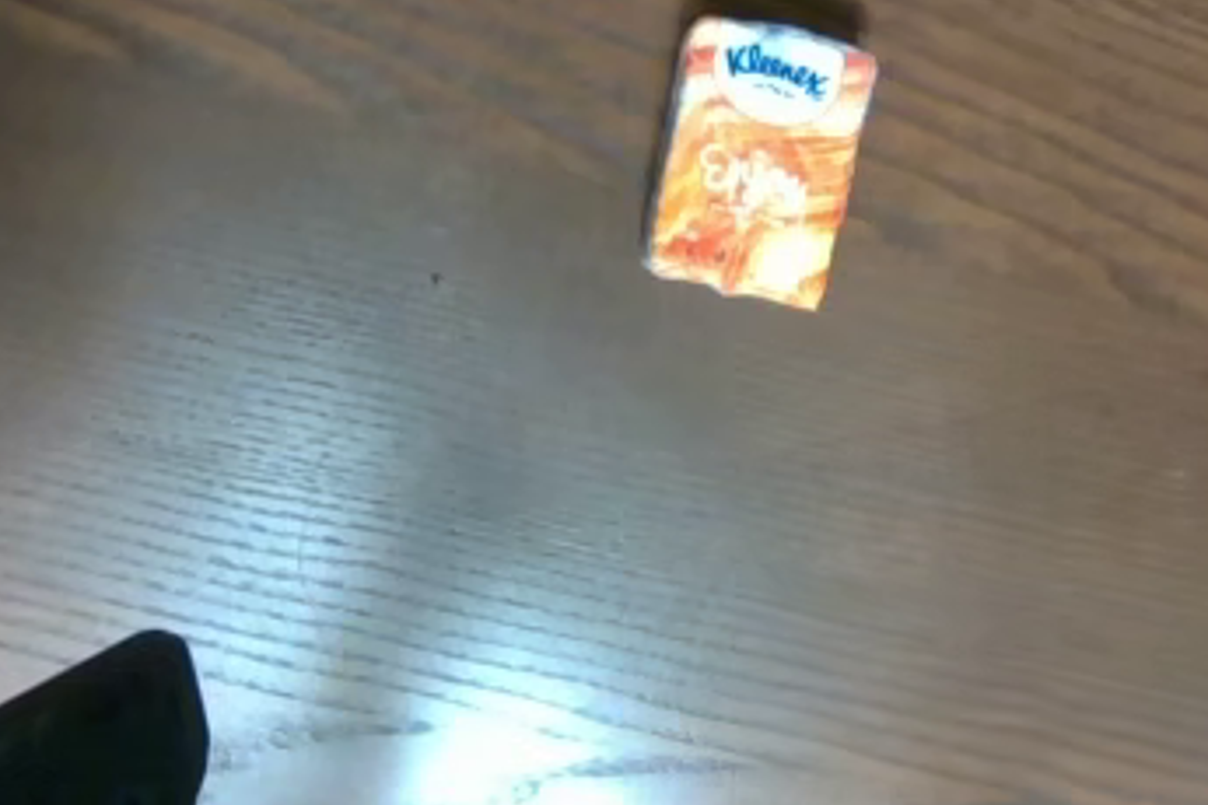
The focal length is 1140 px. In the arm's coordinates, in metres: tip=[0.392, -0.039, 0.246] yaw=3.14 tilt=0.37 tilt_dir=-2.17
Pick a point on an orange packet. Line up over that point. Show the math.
Orange packet: at (772, 85)
Where the gripper would land: (563, 284)
Error right in the image ≈ 0.055 m
Error up in the image ≈ 0.058 m
Image right, in the arm's axes = (cos(yaw), sin(yaw)) = (cos(3.14), sin(3.14)) = (-1.000, 0.002)
Image up, in the arm's axes = (-sin(yaw), cos(yaw)) = (-0.002, -1.000)
Move = error right × image right + error up × image up = 0.055 × (-1.000, 0.002) + 0.058 × (-0.002, -1.000) = (-0.055, -0.058) m
New position = tip + move = (0.392, -0.039) + (-0.055, -0.058) = (0.337, -0.097) m
Length of the move = √((-0.055)² + (-0.058)²) = 0.080 m
Lined up before the move (within 0.02 m)? 0.080 ≥ 0.02, so no
